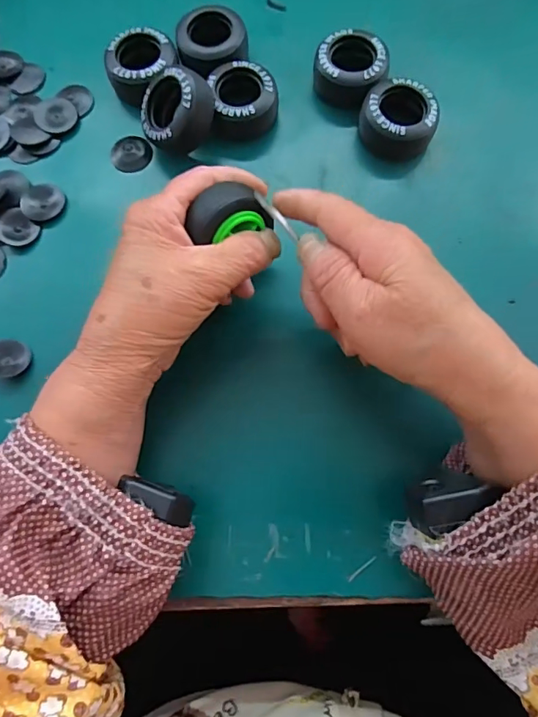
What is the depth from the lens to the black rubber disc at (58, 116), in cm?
33.1
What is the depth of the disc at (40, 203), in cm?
31.3
